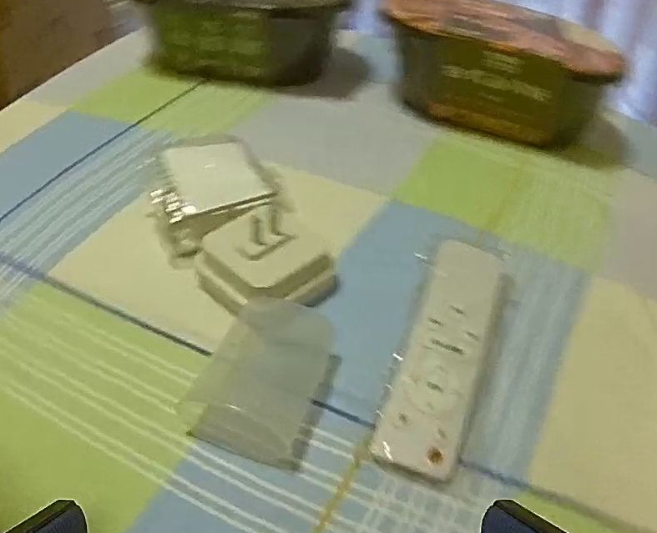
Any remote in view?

Yes

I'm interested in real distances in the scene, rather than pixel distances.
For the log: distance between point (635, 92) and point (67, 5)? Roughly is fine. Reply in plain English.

A straight line from point (635, 92) to point (67, 5) would be 1.24m long.

